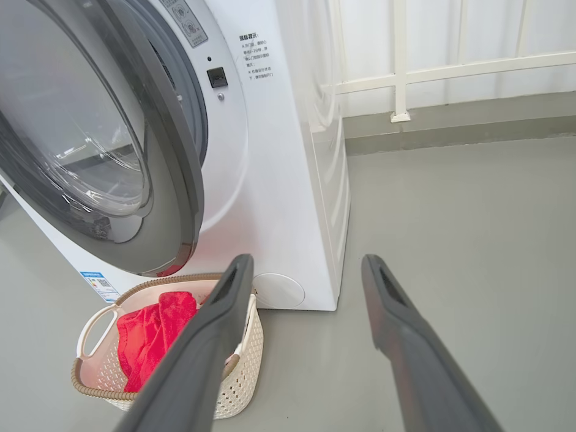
Who's closer to the camera, the spot at [62, 167] or the spot at [519, 415]? Reply in plain English.
The nearer one is the spot at [519, 415].

Is the spot at [254, 410] nearer the camera than the spot at [333, 287] is? (yes/no)
yes

please estimate depth for the spot at [526, 385]
Reply in plain English.
Around 41.5 centimeters.

please estimate depth for the spot at [152, 30]
Reply in plain English.
The depth is 38.0 centimeters.

Distance from the spot at [62, 167] to the spot at [34, 308]? Reply in plain English.
Approximately 61.8 centimeters.

